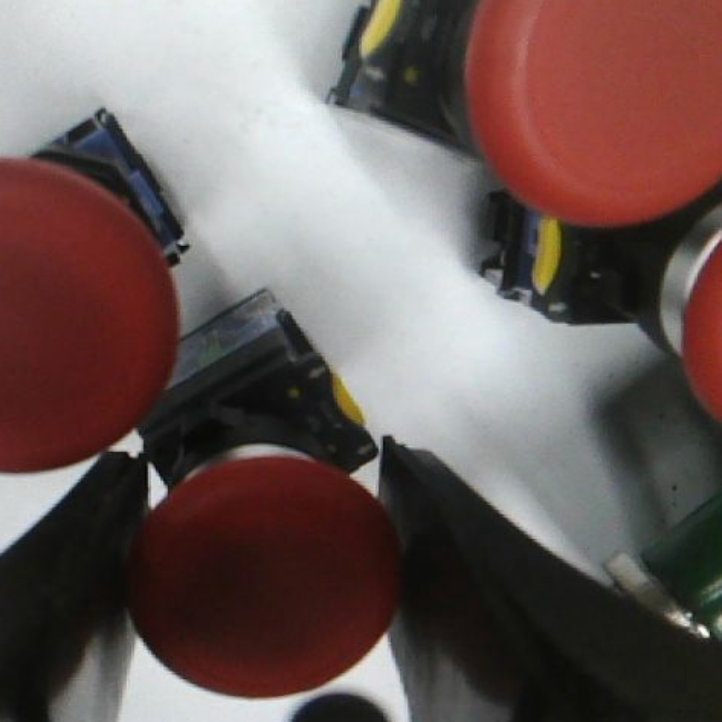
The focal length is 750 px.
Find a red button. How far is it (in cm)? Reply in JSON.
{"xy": [9, 309], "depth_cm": 8.7}
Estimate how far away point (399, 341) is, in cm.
17.9
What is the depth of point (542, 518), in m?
0.196
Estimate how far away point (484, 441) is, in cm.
18.9
